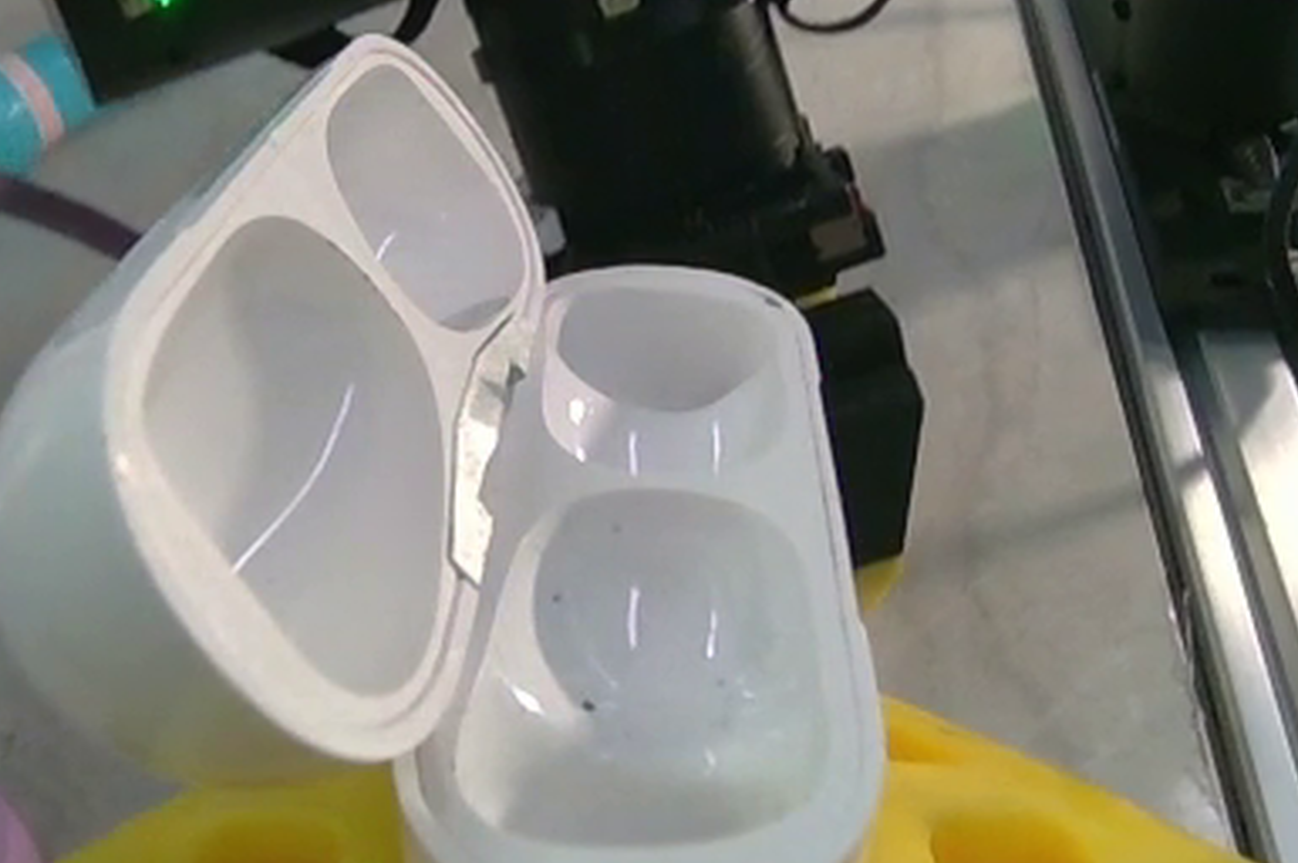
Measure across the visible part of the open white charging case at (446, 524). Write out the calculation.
True size ≈ 3.9 cm
Edge pixels: (121, 268), (860, 850)
Size in the image = √((860 − 121)² + (850 − 268)²) = 941 px
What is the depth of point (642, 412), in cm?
8.4
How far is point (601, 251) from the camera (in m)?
0.252
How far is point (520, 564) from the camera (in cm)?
6.9
